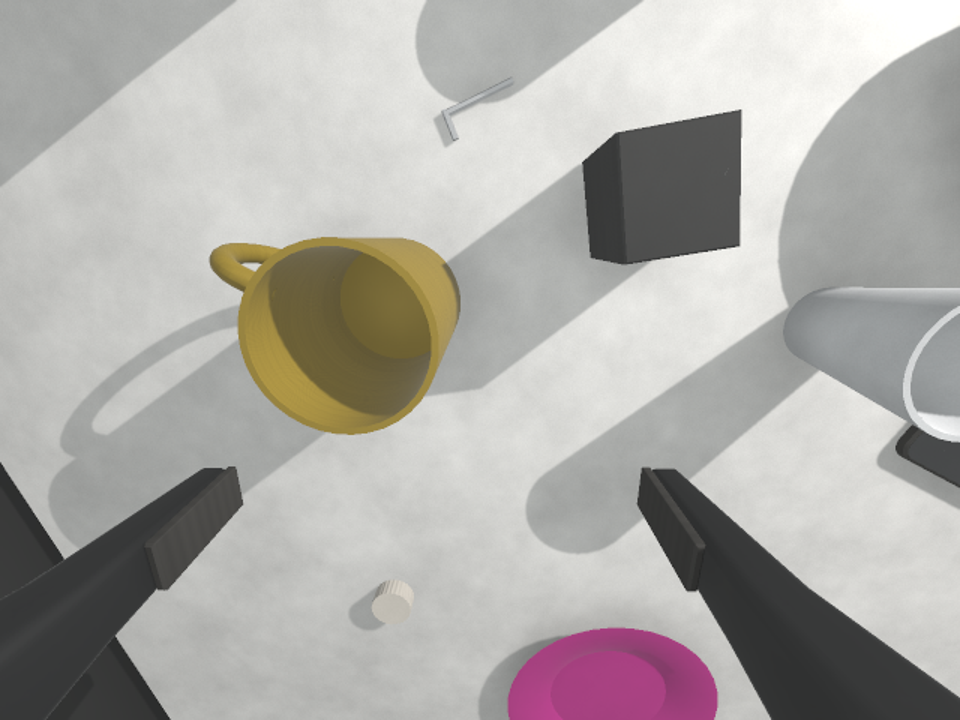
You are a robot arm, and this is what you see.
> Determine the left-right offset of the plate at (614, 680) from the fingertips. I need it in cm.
12 cm right
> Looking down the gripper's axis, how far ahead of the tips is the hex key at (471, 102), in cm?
approximately 18 cm
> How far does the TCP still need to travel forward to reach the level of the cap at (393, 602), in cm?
approximately 17 cm
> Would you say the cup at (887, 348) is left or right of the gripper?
right
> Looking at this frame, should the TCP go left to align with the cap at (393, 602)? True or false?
true
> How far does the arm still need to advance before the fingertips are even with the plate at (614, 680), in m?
approximately 0.17 m
